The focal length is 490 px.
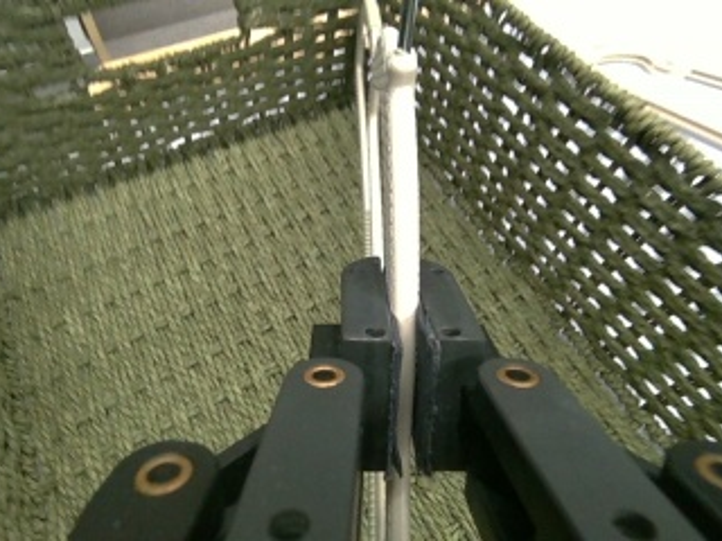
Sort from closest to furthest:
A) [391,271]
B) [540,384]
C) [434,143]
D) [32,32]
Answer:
[540,384], [391,271], [32,32], [434,143]

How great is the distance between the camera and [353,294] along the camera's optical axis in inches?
3.70

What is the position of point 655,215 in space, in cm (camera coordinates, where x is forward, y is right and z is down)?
(18.3, 10.8, -2.0)

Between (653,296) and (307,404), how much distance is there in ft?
0.597

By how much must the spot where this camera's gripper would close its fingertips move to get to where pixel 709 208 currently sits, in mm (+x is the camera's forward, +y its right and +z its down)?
(51, 110, -28)

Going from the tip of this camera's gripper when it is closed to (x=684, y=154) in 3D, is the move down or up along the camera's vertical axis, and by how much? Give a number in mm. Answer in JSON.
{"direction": "up", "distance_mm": 46}

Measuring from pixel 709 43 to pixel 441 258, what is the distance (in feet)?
1.122

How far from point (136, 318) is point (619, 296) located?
0.225 m

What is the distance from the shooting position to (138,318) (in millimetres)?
241

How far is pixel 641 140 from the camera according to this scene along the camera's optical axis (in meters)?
0.176

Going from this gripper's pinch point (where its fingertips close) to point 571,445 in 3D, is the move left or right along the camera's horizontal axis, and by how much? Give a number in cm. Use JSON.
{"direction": "right", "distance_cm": 2.0}

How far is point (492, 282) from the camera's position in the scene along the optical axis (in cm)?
26.5

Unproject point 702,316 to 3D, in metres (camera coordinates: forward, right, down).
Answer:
(0.183, 0.125, 0.017)

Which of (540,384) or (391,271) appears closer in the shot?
(540,384)

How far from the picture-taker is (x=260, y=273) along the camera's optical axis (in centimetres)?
26.0

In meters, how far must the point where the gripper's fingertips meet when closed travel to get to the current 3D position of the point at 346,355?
0.035

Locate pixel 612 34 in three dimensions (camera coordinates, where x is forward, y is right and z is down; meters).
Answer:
(0.419, 0.212, -0.199)

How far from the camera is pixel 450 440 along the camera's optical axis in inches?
3.26

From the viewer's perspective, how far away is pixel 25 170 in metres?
0.258

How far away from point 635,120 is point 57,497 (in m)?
0.266

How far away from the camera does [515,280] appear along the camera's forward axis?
267 mm

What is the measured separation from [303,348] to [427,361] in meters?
0.162

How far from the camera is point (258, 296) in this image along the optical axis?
25.3cm

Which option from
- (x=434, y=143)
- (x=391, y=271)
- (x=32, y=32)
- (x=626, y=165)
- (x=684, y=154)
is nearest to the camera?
(x=391, y=271)

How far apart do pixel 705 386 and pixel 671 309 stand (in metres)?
0.032

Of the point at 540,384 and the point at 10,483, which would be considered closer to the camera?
the point at 540,384

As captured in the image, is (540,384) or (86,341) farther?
(86,341)
